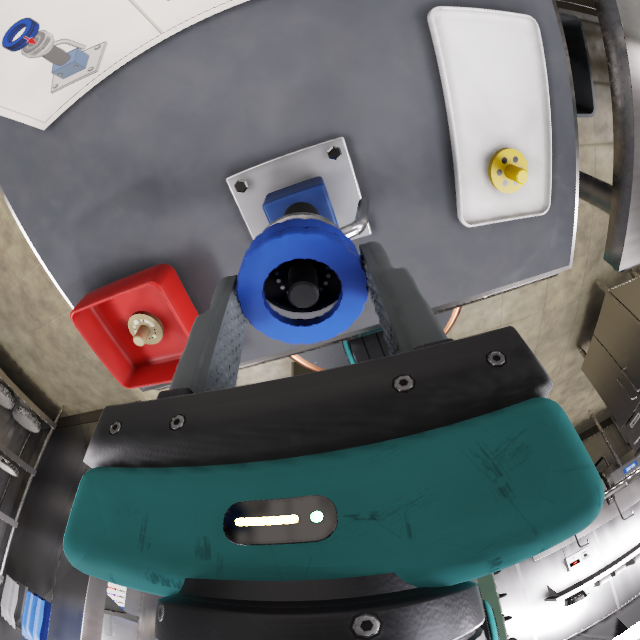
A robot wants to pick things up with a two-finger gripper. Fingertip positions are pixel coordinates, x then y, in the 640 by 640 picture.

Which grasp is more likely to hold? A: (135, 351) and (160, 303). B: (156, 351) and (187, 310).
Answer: A

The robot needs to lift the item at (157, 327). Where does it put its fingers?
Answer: [[121, 313], [169, 343]]

